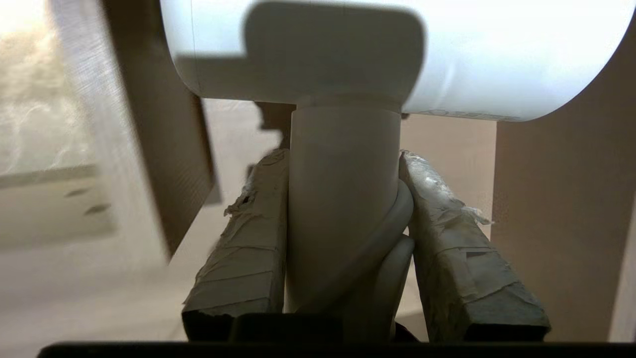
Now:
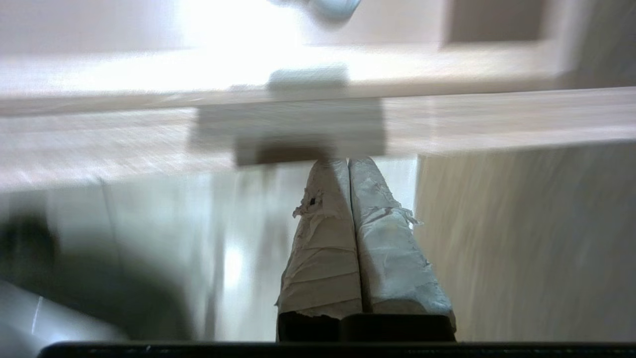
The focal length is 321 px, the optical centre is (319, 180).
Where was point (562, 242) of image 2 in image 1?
out of view
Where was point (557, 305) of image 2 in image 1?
out of view
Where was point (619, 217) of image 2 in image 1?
out of view
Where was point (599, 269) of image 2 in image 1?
out of view
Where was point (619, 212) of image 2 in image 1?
out of view
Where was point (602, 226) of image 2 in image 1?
out of view
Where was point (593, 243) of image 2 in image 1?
out of view
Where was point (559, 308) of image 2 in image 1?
out of view
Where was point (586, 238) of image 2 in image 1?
out of view
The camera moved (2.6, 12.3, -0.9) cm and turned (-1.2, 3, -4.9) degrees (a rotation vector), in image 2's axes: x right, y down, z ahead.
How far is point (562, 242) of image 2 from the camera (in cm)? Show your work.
Same point in image 1: out of view, so can't triangulate
Estimated depth ≈ 31.9 cm
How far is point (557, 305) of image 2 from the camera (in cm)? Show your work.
Same point in image 1: out of view, so can't triangulate
Estimated depth ≈ 33.3 cm
